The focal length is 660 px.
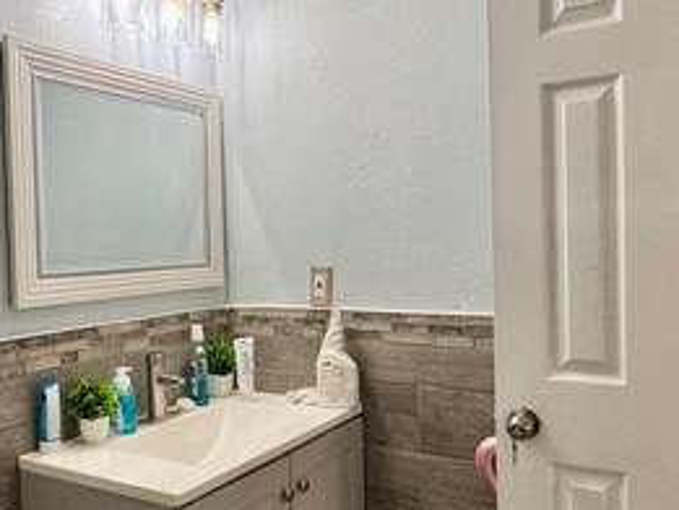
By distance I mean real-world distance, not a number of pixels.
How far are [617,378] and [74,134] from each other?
1352 millimetres

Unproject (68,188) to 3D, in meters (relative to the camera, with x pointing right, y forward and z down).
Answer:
(-0.68, 1.58, -0.16)

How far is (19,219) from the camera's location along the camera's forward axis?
144 centimetres

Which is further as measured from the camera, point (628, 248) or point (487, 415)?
point (487, 415)

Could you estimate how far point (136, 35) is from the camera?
1783mm

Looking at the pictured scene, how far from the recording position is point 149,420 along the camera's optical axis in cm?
173

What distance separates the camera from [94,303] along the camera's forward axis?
164 cm

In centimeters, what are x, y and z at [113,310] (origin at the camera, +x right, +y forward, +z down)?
(-62, 170, 15)

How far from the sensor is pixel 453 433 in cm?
177

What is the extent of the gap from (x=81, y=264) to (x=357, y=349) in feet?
2.63

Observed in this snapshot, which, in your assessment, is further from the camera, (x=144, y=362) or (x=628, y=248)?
(x=144, y=362)

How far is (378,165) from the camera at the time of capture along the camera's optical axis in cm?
190

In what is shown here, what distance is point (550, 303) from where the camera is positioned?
1.44 m

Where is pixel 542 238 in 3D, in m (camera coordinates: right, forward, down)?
(0.41, 1.44, -0.03)

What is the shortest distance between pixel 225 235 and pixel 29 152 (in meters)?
0.75

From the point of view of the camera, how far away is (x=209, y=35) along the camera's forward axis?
1951mm

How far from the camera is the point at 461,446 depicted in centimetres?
176

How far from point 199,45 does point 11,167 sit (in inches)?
31.1

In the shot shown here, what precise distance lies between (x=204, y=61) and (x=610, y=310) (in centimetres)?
137

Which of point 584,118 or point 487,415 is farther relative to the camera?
point 487,415

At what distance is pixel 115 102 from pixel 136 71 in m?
0.11
